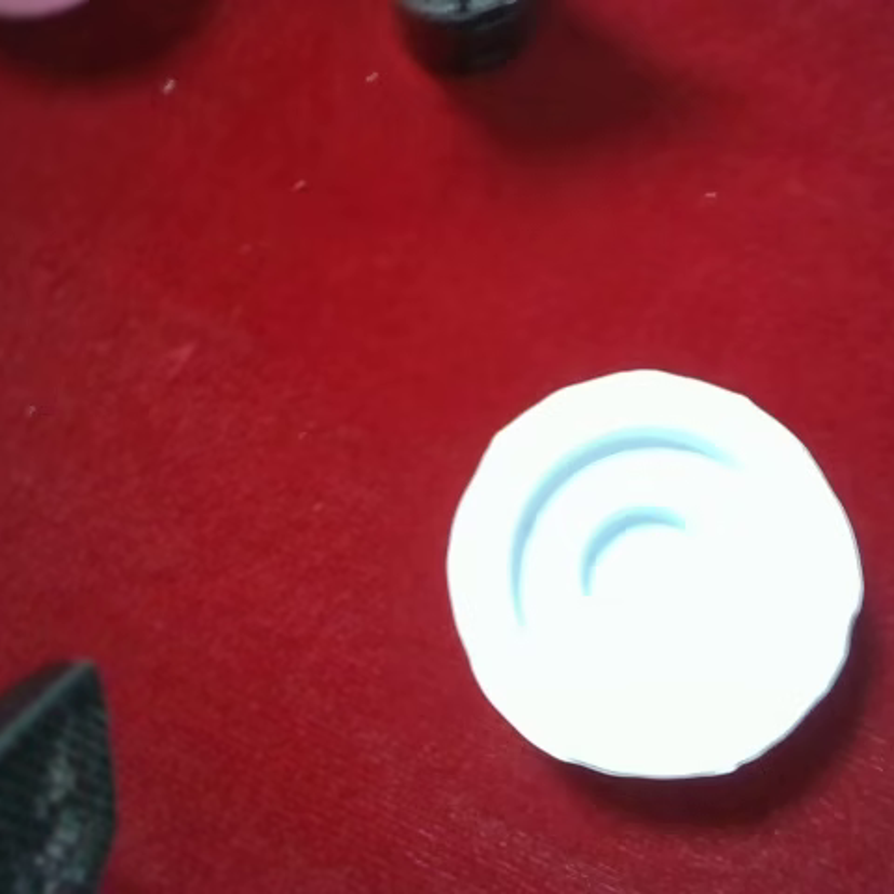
the white ridged dish at pixel (656, 570) camera range - 303 mm
the white ridged dish at pixel (656, 570) width (real) - 102 mm
